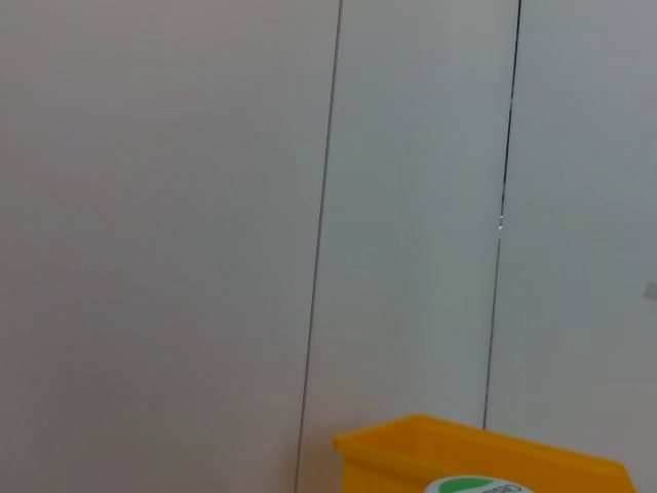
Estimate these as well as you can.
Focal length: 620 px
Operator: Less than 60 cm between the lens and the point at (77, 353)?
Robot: yes
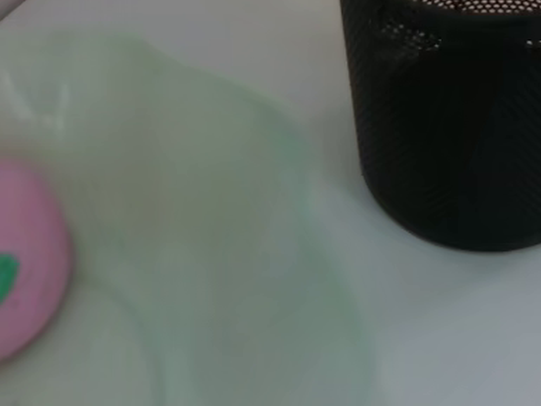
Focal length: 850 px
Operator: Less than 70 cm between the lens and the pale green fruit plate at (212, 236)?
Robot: yes
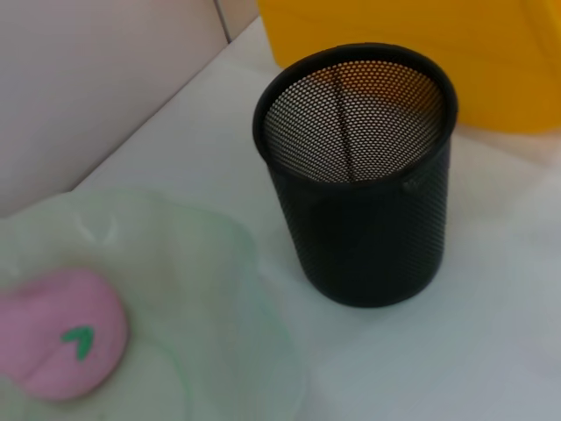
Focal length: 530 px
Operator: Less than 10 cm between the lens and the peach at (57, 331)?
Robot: no
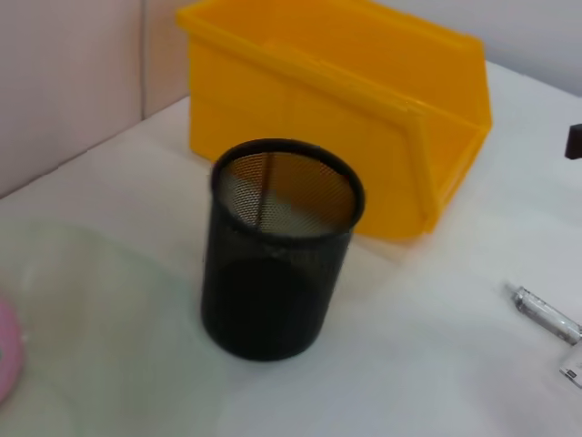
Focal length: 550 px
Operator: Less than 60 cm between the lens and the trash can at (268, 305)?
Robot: yes
